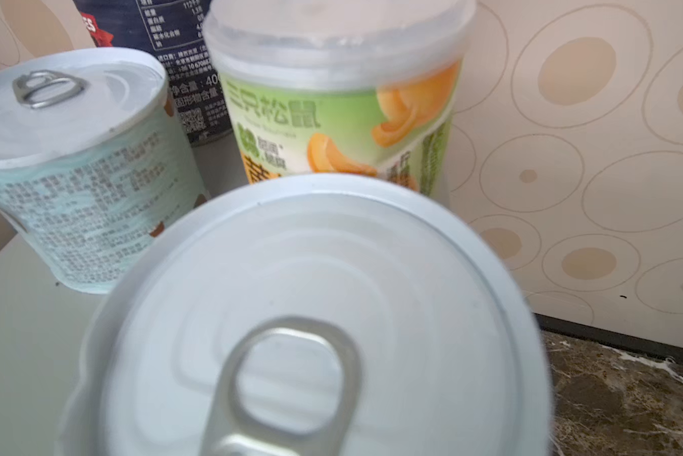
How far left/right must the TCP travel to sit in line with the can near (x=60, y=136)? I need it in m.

0.081 meters to the left

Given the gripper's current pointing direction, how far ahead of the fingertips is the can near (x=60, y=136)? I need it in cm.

4.6 centimeters

